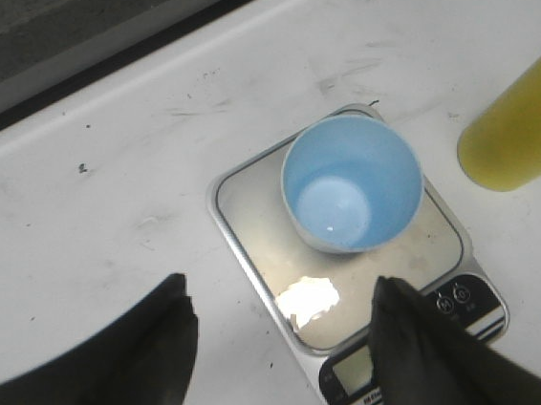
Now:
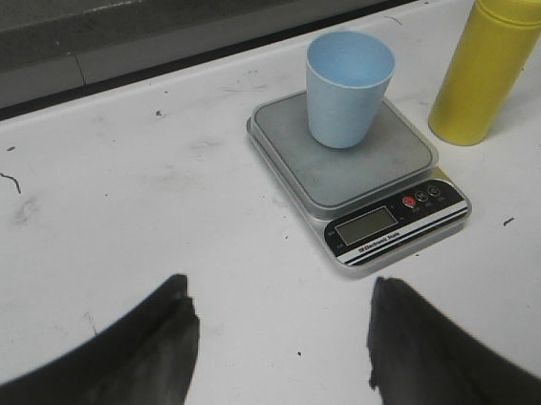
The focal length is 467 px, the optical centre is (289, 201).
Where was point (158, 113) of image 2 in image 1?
[81, 167]
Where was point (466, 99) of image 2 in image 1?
[518, 157]
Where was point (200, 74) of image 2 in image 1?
[134, 86]
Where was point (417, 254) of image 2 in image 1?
hidden
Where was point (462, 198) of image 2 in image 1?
[498, 302]
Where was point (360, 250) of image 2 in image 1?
[366, 401]
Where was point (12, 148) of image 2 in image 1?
out of view
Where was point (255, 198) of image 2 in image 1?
[228, 306]
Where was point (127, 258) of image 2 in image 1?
out of view
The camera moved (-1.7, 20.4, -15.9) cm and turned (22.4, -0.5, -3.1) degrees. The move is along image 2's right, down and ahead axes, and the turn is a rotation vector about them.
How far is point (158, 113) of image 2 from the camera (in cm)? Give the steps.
Same point in image 1: (81, 167)
Lens distortion: small
Without the rotation = (81, 167) rotated by (-22.4, 0.5, 3.1) degrees = (74, 343)
Shift in y = 343 − 113 = 230 px
Pixels from centre = 343 − 201 = 142 px
Depth = (focal length × move down − pixels from centre × move ahead) ÷ shift = (467 × 20.4 − 142 × (-15.9)) ÷ 230 = (9526.8 − (-2257.8)) ÷ 230 = 11784.6 ÷ 230 = 51.2 cm
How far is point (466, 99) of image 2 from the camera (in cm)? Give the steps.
Same point in image 1: (518, 157)
Lens distortion: small
Without the rotation = (518, 157) rotated by (-22.4, 0.5, 3.1) degrees = (531, 358)
Shift in y = 358 − 99 = 259 px
Pixels from centre = 358 − 201 = 157 px
Depth = (focal length × move down − pixels from centre × move ahead) ÷ shift = (467 × 20.4 − 157 × (-15.9)) ÷ 259 = (9526.8 − (-2496.3)) ÷ 259 = 12023.1 ÷ 259 = 46.4 cm
